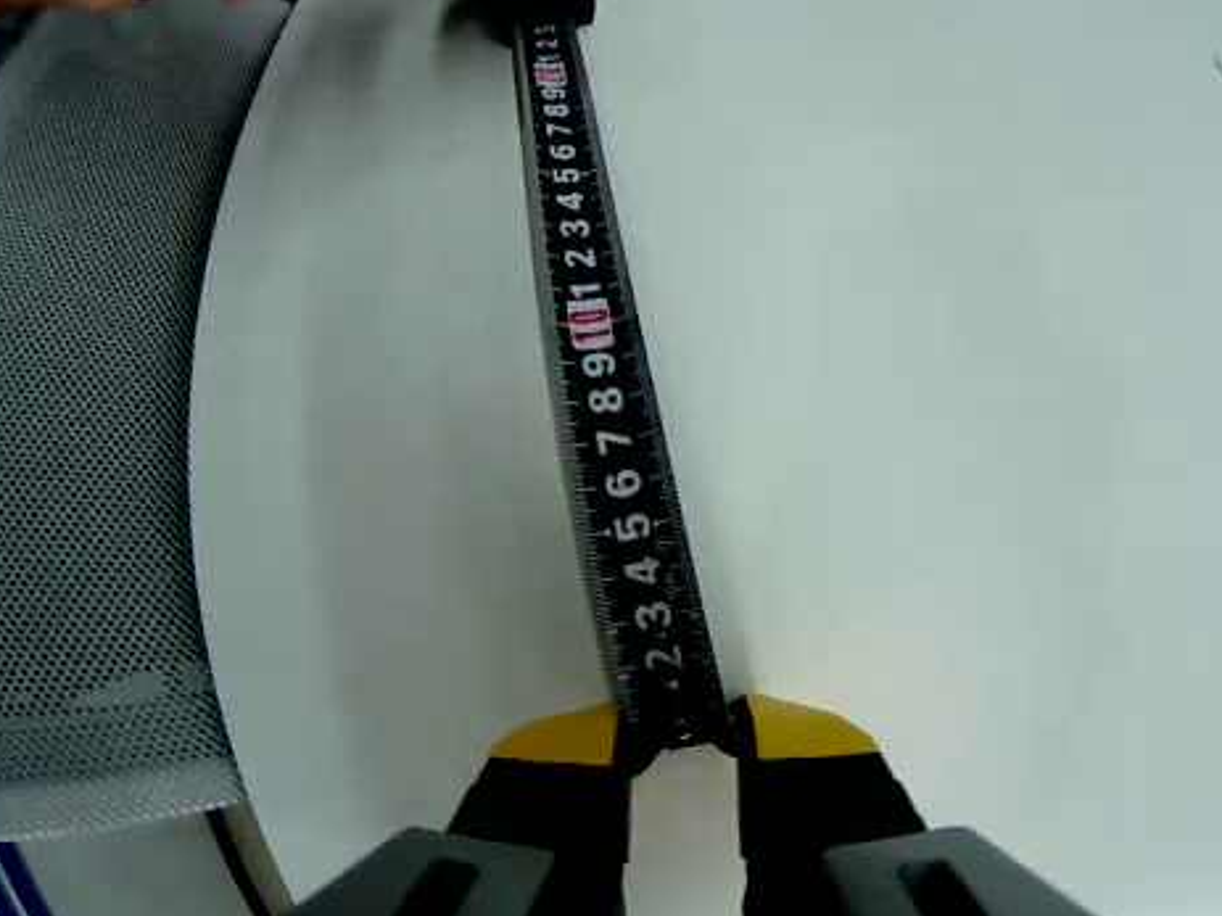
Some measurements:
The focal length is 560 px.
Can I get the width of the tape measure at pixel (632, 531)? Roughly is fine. 2 centimeters
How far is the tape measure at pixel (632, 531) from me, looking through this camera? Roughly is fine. 12 centimeters
